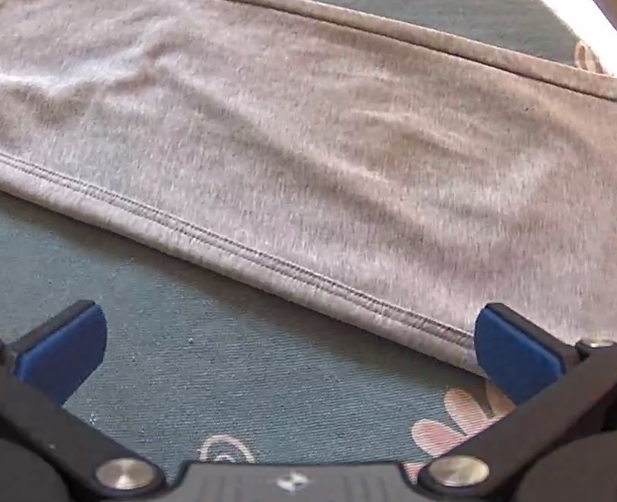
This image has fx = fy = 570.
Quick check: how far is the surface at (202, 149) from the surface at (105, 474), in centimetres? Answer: 27.0 cm
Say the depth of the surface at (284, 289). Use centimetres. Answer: 28.9 cm
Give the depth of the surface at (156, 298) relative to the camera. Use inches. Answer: 11.2 in
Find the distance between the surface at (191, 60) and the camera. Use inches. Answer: 13.2 in
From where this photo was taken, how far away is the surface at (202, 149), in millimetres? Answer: 318 mm
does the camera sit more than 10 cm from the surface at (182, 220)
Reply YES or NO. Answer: YES
